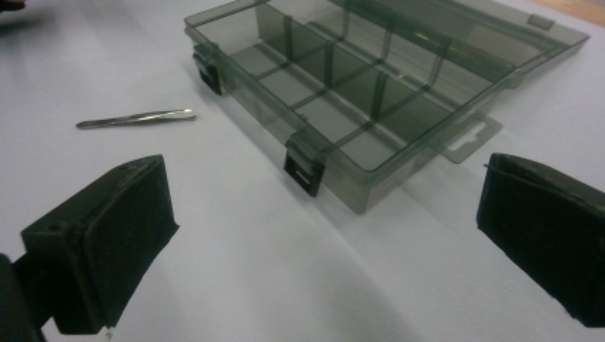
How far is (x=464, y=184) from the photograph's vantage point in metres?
0.18

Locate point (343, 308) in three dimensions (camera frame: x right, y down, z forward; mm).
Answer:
(19, 64, 142)

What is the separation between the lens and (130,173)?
0.07 m

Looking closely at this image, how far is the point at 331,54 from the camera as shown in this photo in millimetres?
216

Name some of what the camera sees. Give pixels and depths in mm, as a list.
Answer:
- box (357, 86): 211 mm

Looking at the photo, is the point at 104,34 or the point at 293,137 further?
the point at 104,34

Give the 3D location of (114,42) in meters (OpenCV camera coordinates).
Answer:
(-0.181, -0.124, 0.297)

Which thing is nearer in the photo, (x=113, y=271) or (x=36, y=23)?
(x=113, y=271)

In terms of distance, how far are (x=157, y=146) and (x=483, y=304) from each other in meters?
0.21

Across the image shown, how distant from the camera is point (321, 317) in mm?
140

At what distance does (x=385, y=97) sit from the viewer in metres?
0.20

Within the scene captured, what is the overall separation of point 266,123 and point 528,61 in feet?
0.71

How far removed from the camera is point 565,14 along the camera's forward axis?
30.6 cm

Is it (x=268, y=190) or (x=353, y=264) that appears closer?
(x=353, y=264)

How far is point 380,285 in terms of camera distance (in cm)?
14.8

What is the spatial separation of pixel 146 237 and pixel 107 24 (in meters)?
0.34

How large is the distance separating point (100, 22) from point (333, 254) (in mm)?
347

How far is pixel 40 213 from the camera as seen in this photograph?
0.18 m
